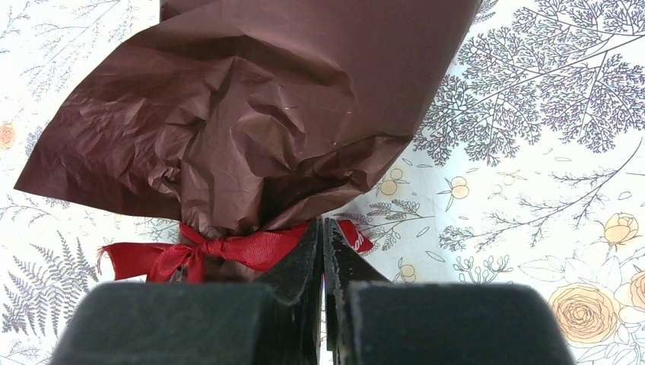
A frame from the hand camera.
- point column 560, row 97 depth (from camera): 20 centimetres
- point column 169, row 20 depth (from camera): 15 centimetres
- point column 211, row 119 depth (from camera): 18 centimetres
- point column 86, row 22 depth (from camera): 31 centimetres
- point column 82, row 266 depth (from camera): 32 centimetres
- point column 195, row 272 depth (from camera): 19 centimetres
